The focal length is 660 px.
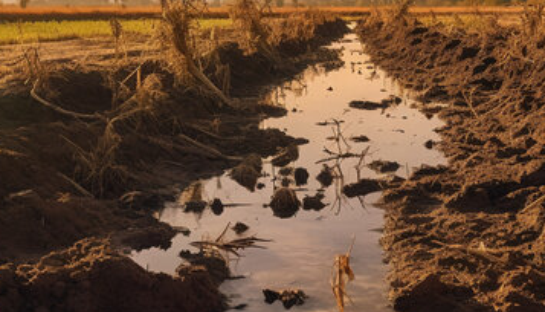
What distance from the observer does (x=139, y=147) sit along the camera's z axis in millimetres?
9264

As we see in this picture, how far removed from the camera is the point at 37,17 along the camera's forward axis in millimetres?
39290

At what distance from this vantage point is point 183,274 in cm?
516

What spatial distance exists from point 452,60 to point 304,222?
460 inches

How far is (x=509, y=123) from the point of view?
34.3ft

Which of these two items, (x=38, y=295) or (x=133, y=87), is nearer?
(x=38, y=295)

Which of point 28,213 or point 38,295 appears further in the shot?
point 28,213

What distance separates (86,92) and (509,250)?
7292 millimetres

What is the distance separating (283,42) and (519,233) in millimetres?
18144

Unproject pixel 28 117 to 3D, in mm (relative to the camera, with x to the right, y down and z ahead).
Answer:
(-3319, -520, 9157)

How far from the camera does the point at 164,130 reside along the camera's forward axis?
1027 cm

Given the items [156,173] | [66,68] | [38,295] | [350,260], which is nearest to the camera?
[38,295]

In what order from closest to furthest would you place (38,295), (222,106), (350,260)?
(38,295)
(350,260)
(222,106)

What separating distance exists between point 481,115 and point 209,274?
7692 millimetres

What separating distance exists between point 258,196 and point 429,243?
8.79 ft

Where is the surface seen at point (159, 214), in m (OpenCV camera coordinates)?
(-1.28, 0.67, 7.48)

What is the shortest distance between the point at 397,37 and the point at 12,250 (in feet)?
71.8

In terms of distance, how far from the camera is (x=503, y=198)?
6.95 meters

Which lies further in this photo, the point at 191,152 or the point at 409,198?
the point at 191,152

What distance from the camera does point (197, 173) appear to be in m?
9.33

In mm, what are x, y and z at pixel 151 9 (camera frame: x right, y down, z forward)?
(-9418, -11398, 52840)

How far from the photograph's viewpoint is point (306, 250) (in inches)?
248

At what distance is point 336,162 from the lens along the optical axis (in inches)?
366
